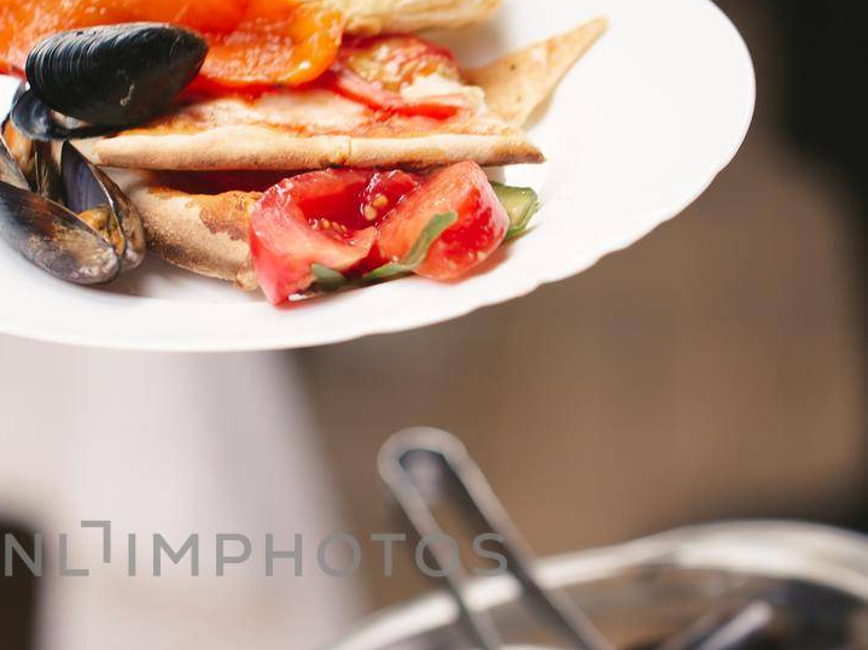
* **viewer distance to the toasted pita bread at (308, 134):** 75.9cm.
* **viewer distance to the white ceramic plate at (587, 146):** 73.5cm.
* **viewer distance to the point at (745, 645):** 89.4cm.
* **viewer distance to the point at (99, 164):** 76.0cm.
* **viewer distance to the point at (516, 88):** 77.5cm.
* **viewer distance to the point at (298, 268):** 70.5cm.
